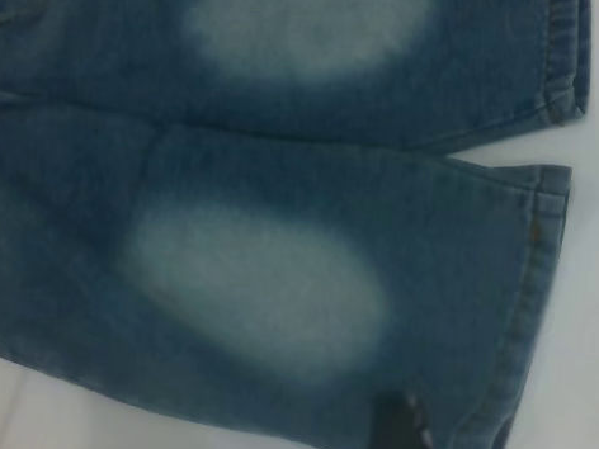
Using depth, how far is the surface at <48, 284> from the surface at <81, 365>? Use a full sentence.
From the surface at <48, 284> to the surface at <81, 365> it is 6.1 cm.
Camera distance of the surface at <293, 36>? Use a full sentence.
The depth of the surface at <293, 36> is 53.0 cm.
From where this photo was taken, how far away is the surface at <81, 365>? Use a full sentence.
The camera sees the surface at <81, 365> at a depth of 48.7 cm.
